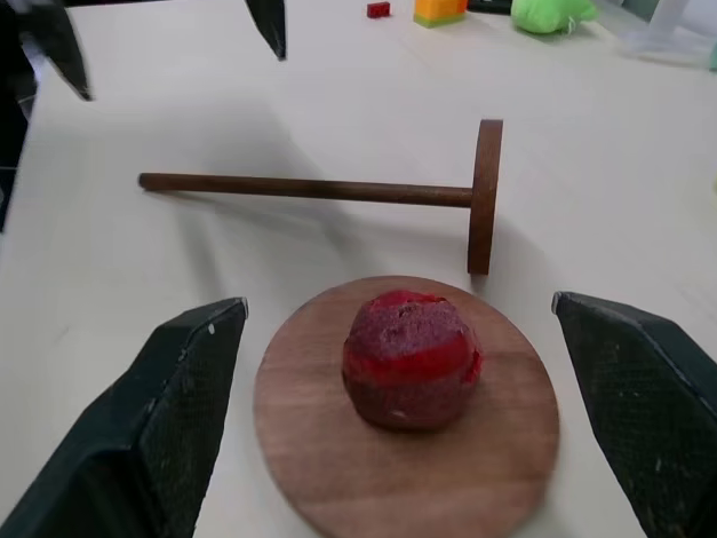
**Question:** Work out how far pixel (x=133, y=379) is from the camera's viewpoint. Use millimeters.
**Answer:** 65 mm

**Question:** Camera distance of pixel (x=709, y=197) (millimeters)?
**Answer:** 362 mm

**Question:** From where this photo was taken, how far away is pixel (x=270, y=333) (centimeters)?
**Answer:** 25.2 cm

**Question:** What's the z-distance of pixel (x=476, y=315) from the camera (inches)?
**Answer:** 9.8 in

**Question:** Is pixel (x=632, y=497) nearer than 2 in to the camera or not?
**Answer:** no

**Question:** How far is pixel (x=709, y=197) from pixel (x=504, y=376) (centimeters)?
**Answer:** 27.7 cm

